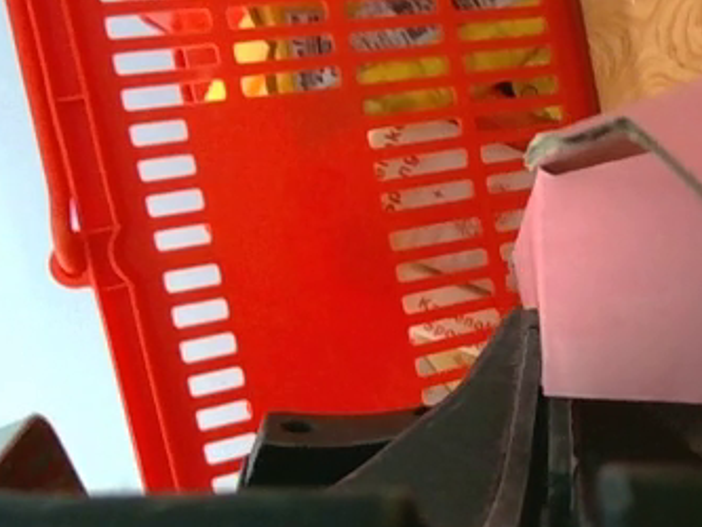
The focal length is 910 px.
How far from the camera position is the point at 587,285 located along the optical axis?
89 mm

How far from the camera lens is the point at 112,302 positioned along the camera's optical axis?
41.3cm

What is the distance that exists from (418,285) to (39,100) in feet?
0.582

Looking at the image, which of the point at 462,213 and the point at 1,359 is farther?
the point at 1,359

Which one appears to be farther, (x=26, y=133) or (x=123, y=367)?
(x=26, y=133)

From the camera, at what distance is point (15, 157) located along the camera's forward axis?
0.777 m

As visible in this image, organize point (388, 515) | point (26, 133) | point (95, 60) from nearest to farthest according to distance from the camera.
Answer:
point (388, 515)
point (95, 60)
point (26, 133)

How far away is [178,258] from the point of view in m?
0.417

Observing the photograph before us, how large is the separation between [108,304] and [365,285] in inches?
4.27

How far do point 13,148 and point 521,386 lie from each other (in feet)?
2.408

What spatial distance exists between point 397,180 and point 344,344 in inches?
3.11

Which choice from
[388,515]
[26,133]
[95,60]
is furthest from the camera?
[26,133]

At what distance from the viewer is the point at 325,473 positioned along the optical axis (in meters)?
0.214

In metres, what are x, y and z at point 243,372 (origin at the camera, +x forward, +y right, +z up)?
(0.423, -0.045, -0.048)

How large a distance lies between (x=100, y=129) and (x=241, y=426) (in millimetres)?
142

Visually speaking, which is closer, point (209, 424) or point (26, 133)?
point (209, 424)

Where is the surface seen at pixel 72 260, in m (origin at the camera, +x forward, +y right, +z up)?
(0.409, -0.112, 0.002)

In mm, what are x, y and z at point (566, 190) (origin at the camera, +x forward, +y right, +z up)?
(88, 22, 7)

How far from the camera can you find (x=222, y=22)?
0.413 metres

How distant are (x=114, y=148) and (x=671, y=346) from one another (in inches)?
13.81

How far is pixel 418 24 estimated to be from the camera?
418mm

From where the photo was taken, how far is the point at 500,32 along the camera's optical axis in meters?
0.423

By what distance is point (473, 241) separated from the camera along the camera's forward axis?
0.427 meters
